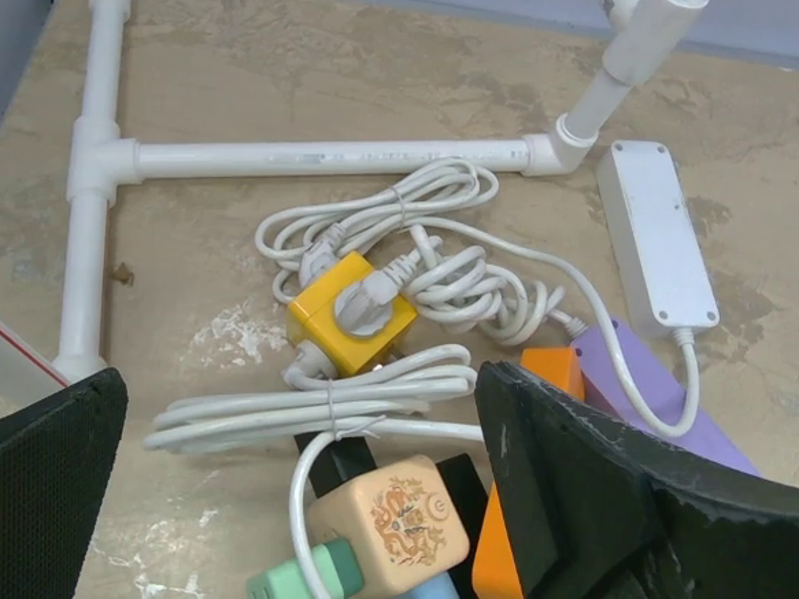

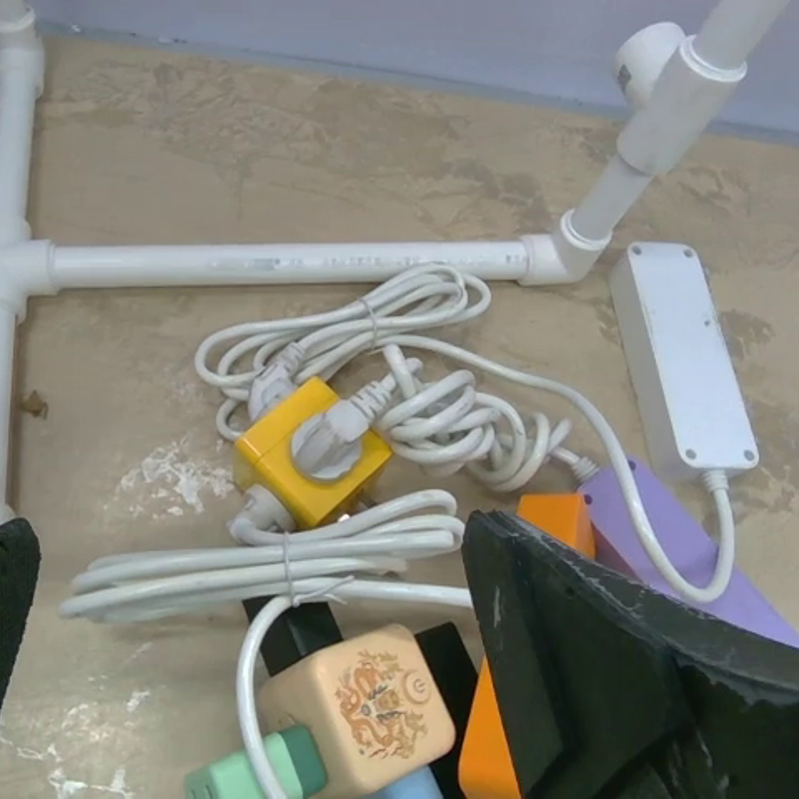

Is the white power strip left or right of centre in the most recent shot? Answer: right
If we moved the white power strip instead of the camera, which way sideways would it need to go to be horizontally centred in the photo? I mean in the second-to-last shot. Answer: left
